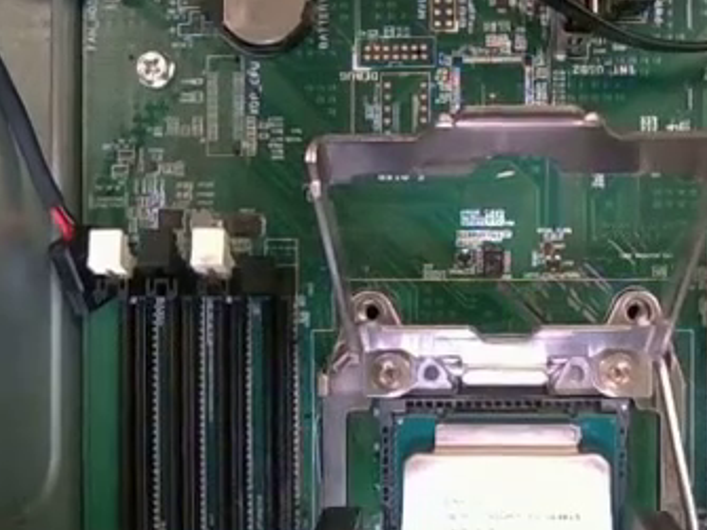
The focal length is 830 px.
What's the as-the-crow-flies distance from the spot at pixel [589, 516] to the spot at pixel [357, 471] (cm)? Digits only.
4.9
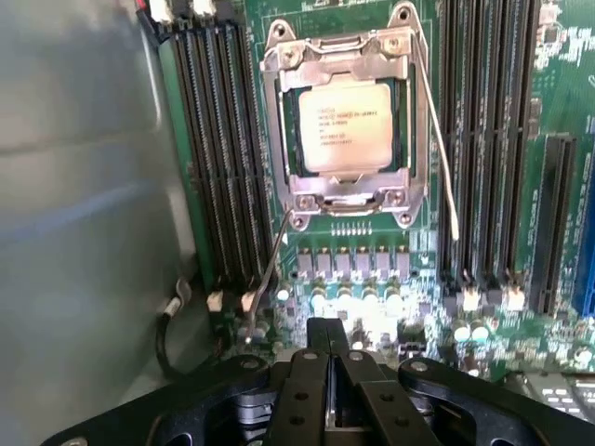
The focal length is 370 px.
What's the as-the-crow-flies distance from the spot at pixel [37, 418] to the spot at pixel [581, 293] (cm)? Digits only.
23.7
